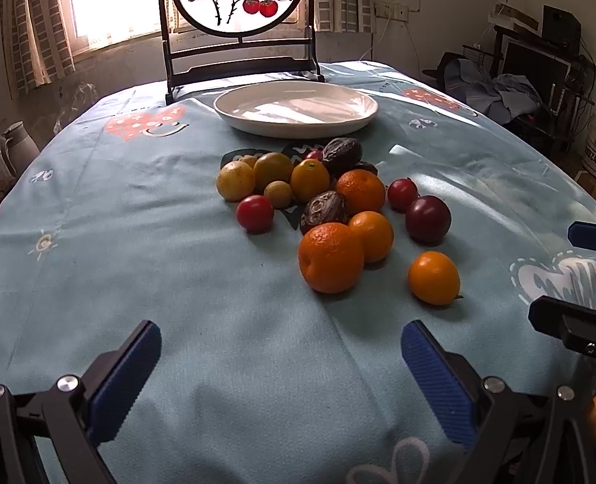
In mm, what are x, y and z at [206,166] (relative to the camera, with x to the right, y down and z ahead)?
(-106, -89, 328)

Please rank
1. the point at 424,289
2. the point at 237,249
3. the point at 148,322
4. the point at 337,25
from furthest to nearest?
the point at 337,25
the point at 237,249
the point at 424,289
the point at 148,322

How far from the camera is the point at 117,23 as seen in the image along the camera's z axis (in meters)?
0.802

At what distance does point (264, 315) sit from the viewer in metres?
0.185

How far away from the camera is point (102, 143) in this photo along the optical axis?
1.247ft

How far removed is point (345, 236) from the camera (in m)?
0.184

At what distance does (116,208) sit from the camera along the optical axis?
268 mm

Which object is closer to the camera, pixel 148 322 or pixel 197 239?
pixel 148 322

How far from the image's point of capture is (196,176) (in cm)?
31.2

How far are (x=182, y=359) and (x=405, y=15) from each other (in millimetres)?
1628

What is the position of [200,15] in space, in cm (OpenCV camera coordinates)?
(-21.1, -51.4, 50.0)

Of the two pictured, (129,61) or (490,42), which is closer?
(129,61)

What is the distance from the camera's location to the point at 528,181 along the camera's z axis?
293 millimetres

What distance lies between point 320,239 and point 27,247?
30.3cm

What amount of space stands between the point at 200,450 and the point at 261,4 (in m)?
0.738

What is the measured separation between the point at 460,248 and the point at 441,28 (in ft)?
5.169

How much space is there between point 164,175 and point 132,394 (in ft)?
0.941

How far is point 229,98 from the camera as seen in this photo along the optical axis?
0.449m

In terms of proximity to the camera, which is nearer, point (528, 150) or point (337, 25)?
point (528, 150)

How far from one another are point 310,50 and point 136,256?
0.627 metres

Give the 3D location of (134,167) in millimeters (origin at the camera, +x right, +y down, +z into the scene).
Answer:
(-207, -96, 328)

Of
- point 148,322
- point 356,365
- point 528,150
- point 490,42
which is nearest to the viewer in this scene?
point 148,322

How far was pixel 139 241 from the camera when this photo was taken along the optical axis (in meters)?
0.233
